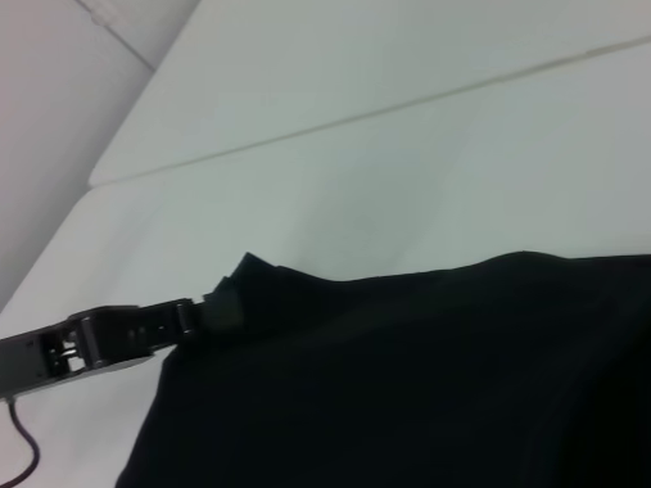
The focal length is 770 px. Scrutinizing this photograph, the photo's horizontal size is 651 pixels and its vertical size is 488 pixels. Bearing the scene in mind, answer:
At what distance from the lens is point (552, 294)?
306 millimetres

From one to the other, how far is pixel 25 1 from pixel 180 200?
0.35 m

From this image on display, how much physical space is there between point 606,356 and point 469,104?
20.5 centimetres

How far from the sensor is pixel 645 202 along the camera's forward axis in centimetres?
31.0

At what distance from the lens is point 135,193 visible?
2.333 ft

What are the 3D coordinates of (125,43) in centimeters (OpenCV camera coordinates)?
(-22.7, -22.8, 89.9)

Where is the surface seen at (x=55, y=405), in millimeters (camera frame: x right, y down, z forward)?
(-191, 115, 560)

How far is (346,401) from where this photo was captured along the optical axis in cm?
34.6

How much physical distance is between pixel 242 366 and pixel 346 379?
80mm

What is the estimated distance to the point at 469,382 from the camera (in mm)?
308

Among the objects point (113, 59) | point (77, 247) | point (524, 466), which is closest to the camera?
point (524, 466)

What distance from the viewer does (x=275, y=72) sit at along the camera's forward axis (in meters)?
0.66

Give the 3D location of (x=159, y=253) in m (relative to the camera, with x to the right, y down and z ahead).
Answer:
(-0.126, 0.007, 0.596)

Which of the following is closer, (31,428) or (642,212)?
(642,212)

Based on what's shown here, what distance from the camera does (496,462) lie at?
0.27 metres

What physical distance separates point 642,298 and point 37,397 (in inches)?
18.21

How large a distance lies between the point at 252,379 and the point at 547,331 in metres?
0.17

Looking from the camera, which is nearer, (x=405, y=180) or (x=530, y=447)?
(x=530, y=447)

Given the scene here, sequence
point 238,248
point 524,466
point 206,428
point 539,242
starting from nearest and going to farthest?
point 524,466 < point 539,242 < point 206,428 < point 238,248

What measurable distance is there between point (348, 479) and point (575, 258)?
0.13m

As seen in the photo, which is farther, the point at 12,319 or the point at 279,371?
the point at 12,319

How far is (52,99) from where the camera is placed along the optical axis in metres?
0.85

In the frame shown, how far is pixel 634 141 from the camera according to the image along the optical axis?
0.33 m
